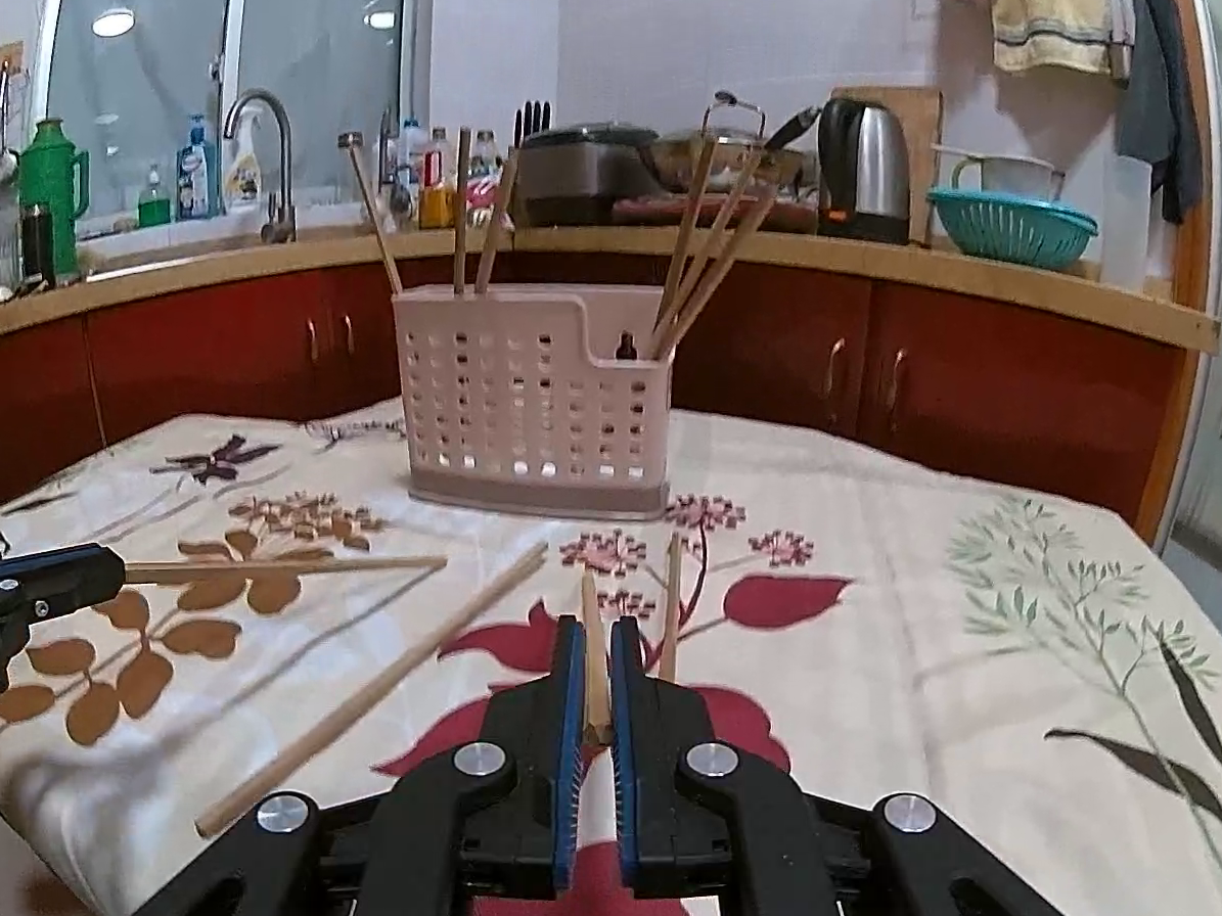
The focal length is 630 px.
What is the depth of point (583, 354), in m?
0.375
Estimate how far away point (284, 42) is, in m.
1.281
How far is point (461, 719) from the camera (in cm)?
24.3
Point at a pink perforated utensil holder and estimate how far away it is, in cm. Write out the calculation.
Location: (526, 414)
Opposite edges: (531, 286), (531, 512)
Apparent size = 512 − 286 = 226 px
True size ≈ 14.8 cm
Distance from the camera = focal length × true size ÷ apparent size = 630 × 14.8 ÷ 226 = 41.3 cm
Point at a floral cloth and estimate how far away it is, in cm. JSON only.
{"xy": [890, 626], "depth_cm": 29.9}
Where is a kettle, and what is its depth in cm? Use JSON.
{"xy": [861, 137], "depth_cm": 75.3}
